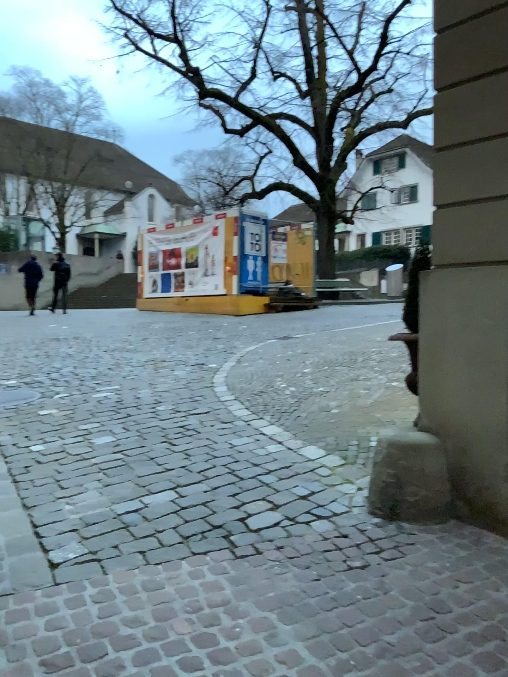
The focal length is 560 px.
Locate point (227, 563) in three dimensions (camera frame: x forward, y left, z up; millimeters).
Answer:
(2557, 116, -1058)

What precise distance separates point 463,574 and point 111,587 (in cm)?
153

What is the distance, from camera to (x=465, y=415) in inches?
118

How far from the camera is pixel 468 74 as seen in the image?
294 centimetres

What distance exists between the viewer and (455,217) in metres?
3.04

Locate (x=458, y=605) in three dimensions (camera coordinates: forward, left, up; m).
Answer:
(2.26, -0.83, -1.11)

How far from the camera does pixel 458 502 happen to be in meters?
3.08

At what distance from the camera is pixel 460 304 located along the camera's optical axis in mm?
3016

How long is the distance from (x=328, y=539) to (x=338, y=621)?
663mm

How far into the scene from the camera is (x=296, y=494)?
338 cm

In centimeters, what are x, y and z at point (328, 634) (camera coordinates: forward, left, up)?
(208, -28, -113)

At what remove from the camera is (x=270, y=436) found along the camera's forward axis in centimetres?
448

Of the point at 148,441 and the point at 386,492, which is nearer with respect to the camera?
the point at 386,492

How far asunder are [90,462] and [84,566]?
1.33 metres

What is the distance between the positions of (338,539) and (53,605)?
4.48 feet

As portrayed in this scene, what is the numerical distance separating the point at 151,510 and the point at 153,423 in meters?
1.68

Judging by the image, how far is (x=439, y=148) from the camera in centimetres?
308

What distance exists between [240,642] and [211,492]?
137 centimetres

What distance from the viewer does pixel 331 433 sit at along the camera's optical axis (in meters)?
4.47
